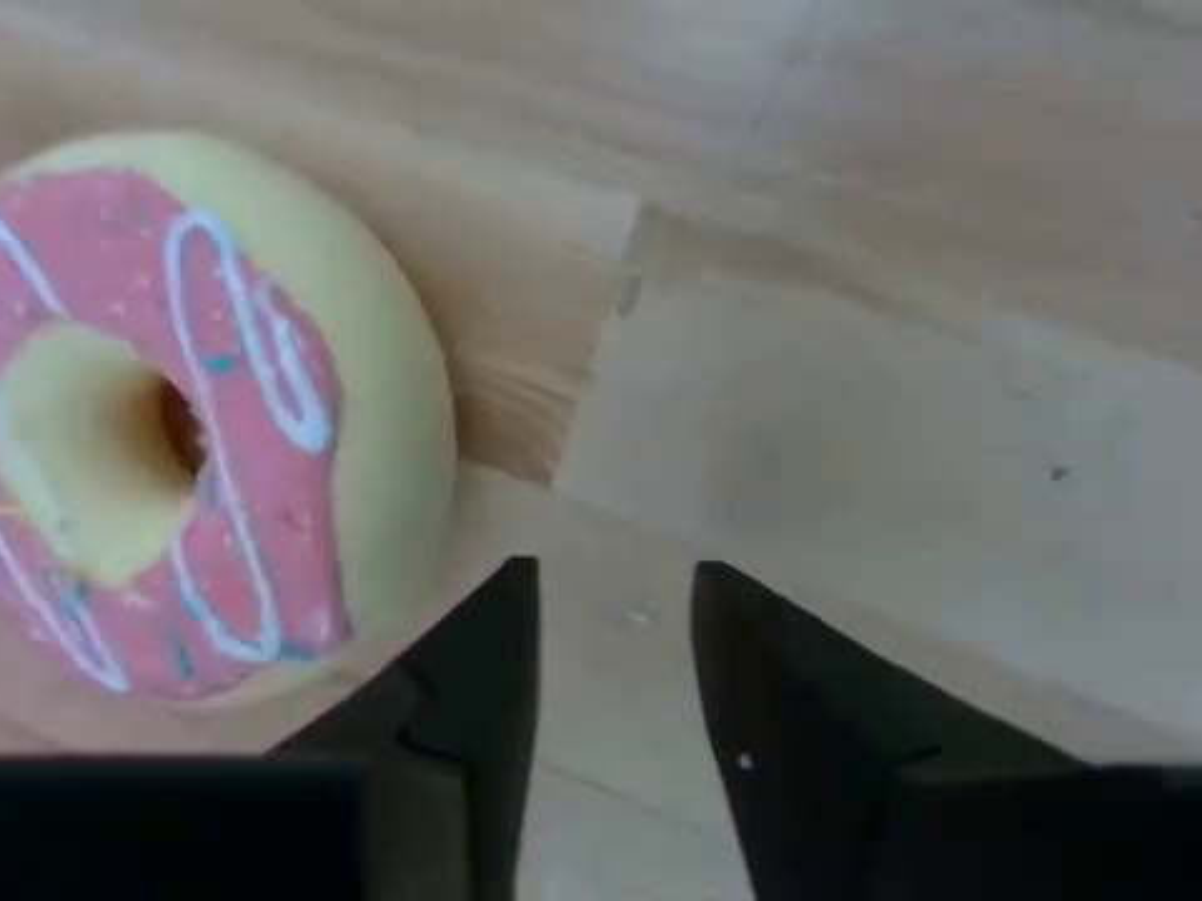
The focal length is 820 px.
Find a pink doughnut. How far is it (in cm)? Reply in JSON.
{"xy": [81, 249], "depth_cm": 10.3}
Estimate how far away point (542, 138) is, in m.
0.11
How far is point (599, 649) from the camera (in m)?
0.13
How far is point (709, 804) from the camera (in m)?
0.13
